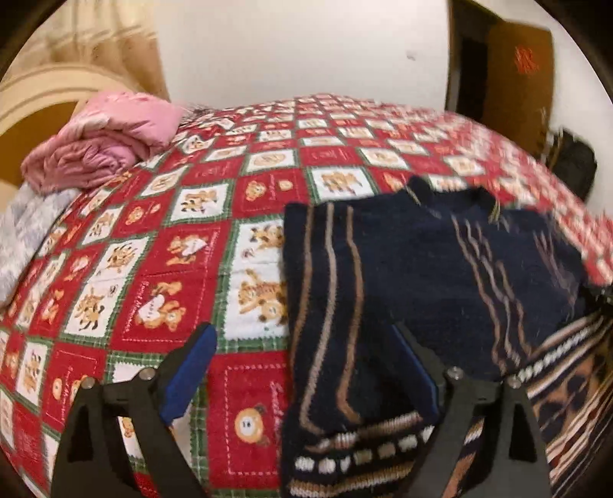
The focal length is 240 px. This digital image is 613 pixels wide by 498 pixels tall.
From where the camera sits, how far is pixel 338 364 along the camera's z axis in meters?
0.118

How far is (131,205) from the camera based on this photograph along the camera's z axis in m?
0.302

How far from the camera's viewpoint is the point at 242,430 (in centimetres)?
10.9

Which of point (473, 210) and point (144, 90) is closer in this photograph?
point (473, 210)

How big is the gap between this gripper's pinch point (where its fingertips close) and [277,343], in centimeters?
3.2

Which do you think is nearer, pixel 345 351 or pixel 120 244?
pixel 345 351

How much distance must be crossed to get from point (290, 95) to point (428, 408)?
1.971 metres

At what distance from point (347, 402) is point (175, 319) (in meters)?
0.140

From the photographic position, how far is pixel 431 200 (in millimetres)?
254

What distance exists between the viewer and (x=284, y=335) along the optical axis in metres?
0.155

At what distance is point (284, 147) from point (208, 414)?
41.9 cm

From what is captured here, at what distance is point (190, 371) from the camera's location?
0.082 m

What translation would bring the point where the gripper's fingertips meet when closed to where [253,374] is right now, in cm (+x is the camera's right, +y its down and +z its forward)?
(-2.9, 3.8, 0.5)

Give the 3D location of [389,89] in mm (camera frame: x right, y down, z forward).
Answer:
(794, -1519, 1547)

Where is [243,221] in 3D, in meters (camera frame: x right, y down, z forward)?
(-0.063, -0.044, 0.253)

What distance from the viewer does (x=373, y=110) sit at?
760 millimetres

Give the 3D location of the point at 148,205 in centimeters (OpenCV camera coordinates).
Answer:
(-22.9, -8.4, 29.6)

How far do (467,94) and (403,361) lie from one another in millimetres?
4536

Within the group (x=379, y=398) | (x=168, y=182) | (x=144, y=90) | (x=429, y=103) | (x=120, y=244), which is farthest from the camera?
(x=429, y=103)

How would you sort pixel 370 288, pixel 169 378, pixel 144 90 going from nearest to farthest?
pixel 169 378 → pixel 370 288 → pixel 144 90

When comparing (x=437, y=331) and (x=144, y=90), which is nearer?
(x=437, y=331)

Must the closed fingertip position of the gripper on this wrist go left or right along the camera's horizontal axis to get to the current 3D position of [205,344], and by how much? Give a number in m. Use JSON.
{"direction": "left", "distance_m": 0.045}

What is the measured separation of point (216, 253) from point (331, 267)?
11.7 centimetres

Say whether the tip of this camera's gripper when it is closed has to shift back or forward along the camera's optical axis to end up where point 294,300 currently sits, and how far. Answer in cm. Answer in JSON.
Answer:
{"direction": "forward", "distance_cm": 2.6}

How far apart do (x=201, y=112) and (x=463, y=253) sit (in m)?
1.226

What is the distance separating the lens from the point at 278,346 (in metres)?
0.150

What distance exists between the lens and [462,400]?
52 mm
